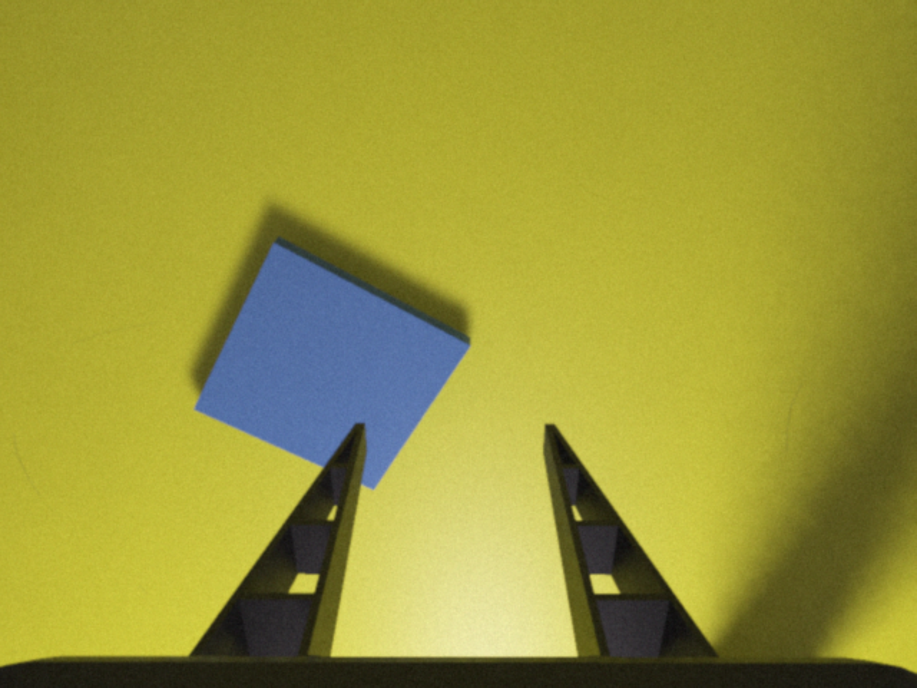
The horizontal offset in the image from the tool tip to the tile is five centimetres left.
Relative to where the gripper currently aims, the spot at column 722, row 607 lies thirteen centimetres right and seventeen centimetres down.
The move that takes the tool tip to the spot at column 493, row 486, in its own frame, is two centimetres right, ten centimetres down and ten centimetres forward.
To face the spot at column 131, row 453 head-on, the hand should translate fourteen centimetres left and eight centimetres down.
